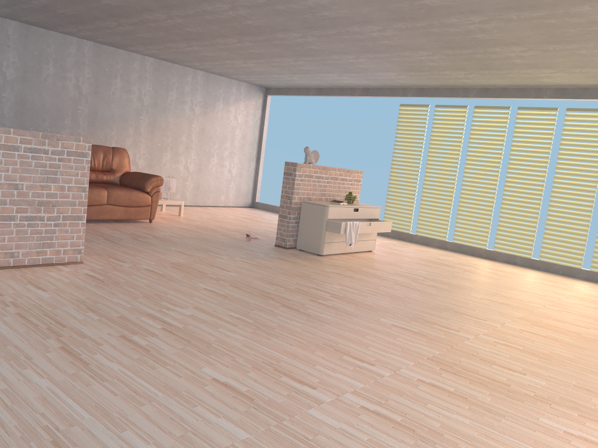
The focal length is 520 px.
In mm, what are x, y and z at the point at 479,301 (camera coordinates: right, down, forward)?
(1665, 720, 4785)

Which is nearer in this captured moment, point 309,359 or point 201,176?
point 309,359

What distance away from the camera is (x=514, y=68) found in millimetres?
6115

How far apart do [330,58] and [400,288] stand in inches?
135

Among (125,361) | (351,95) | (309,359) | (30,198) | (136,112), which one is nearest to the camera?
(125,361)

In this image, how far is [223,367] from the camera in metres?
2.63

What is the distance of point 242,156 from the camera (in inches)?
410

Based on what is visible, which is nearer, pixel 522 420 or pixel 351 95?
pixel 522 420

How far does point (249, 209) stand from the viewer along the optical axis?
10.5 metres

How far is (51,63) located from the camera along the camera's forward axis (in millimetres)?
7394

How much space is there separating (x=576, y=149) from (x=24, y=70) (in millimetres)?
7550

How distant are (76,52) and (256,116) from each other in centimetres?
378

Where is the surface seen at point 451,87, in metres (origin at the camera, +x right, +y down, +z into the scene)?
(2.31, -2.08, 7.85)

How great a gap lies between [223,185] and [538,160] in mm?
5658

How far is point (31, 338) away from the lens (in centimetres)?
269

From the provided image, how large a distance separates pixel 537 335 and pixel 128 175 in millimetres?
5571

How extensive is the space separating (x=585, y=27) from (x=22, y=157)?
4630 mm

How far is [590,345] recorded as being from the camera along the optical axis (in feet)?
12.5

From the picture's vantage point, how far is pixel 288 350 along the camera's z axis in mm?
2963

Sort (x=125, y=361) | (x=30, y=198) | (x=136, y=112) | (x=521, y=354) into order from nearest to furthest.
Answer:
(x=125, y=361) → (x=521, y=354) → (x=30, y=198) → (x=136, y=112)

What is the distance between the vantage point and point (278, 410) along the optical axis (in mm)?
2242

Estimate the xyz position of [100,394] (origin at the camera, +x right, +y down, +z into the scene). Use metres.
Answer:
(-0.84, 0.72, 2.19)
